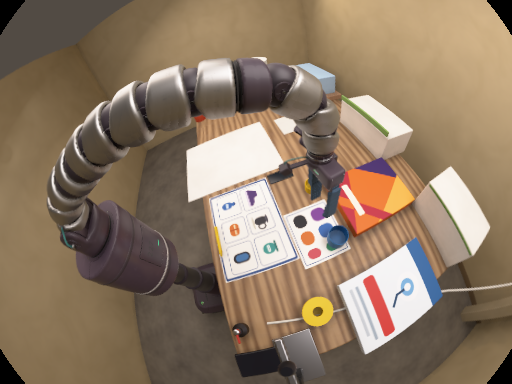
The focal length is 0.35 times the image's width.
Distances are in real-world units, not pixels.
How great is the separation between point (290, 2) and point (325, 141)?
10.284 ft

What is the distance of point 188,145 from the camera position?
2.765 metres

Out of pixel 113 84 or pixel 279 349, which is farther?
pixel 113 84

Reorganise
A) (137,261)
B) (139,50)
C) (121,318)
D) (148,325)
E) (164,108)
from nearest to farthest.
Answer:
1. (164,108)
2. (137,261)
3. (121,318)
4. (148,325)
5. (139,50)

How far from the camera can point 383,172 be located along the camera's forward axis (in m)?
0.860

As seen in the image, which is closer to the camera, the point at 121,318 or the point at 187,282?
the point at 187,282

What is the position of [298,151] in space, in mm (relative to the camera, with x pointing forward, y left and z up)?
(1152, -281, 267)

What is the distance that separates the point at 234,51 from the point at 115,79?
194.8cm

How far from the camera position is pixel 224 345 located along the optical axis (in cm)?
114.1

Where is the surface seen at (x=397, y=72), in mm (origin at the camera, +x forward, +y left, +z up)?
(1097, -1379, 1164)

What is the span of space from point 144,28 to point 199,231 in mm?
2914

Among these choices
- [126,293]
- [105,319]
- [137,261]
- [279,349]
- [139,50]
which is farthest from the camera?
[139,50]

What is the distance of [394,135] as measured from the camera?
80.8 centimetres

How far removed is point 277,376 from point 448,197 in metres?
1.693

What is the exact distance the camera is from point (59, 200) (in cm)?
21.8

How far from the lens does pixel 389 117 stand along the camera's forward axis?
899 millimetres

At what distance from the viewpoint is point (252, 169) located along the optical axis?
1144mm

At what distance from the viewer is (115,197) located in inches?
73.40

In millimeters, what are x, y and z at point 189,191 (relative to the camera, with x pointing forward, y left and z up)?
(1161, 447, 3)

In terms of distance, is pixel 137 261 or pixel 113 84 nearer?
pixel 137 261

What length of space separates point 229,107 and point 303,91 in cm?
10.9

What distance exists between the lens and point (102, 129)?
0.185 m

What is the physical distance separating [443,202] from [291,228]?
0.797 m
